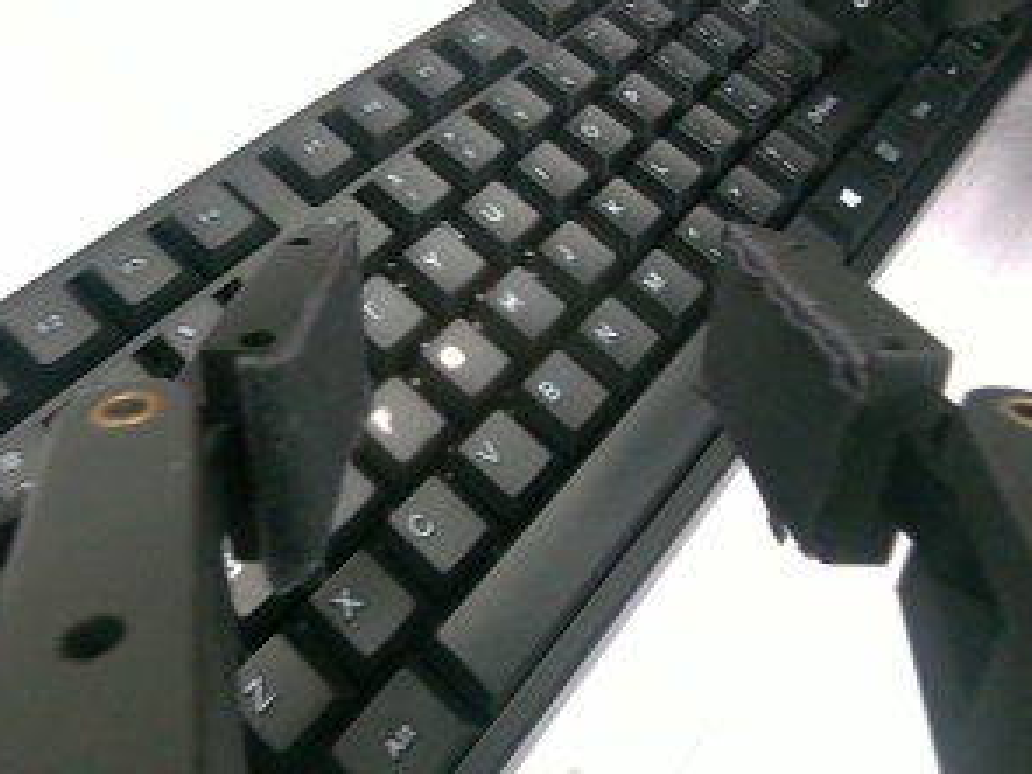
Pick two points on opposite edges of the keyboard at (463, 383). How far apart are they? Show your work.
Actual size ≈ 13.0 cm
Edge pixels: (294, 118), (612, 617)
Size in pixels = √((612 − 294)² + (617 − 118)²) = 592 px
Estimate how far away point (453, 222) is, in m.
0.170
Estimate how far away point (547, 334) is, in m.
0.160
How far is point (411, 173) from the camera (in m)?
0.172
